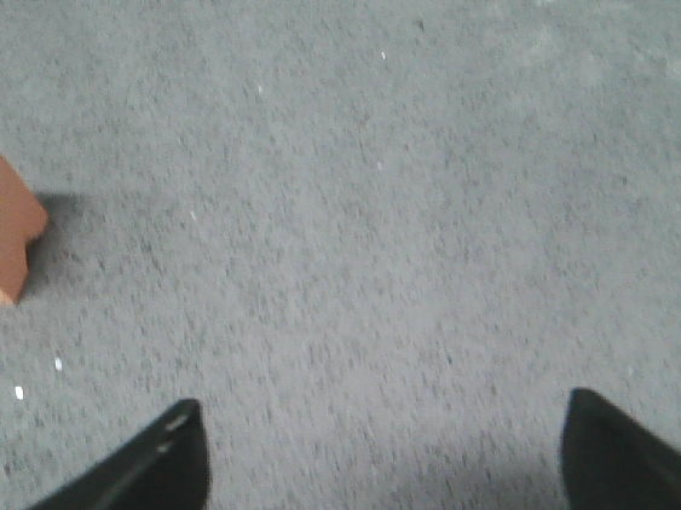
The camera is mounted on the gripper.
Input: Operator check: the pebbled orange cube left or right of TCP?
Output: Left.
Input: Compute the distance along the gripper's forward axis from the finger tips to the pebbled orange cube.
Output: About 224 mm.
